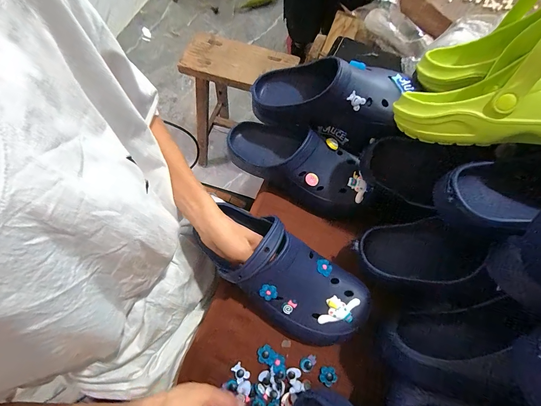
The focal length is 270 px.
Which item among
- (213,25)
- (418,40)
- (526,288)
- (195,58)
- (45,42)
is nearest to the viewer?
(45,42)

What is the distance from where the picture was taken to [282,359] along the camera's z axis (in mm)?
408

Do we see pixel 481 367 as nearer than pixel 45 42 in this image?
No

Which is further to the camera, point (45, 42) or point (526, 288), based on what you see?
point (526, 288)

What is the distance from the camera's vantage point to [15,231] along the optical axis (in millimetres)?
169

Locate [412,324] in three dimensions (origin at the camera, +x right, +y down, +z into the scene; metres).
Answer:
(0.199, 0.171, 0.379)

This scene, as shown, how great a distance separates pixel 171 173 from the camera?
376 millimetres

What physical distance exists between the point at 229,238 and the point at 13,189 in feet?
0.740

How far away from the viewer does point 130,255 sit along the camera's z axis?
0.284 metres

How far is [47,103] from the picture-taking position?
7.54 inches

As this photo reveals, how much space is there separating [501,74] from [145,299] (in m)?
0.550

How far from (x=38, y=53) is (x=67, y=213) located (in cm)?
11.3

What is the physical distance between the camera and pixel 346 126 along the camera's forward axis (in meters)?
0.463

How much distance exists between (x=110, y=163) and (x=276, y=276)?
24.1cm

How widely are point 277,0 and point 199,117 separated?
138.4 centimetres

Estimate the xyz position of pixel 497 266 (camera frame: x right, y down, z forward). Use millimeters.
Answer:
(262, 73, 312)

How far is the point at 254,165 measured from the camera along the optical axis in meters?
0.483

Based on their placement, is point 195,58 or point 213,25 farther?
point 213,25

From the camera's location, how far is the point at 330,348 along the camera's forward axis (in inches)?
16.65

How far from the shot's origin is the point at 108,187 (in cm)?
24.1

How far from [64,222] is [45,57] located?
0.119 meters

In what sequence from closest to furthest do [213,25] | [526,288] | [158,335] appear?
1. [526,288]
2. [158,335]
3. [213,25]

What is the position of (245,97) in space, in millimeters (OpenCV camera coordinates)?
(-130, -551, 1418)
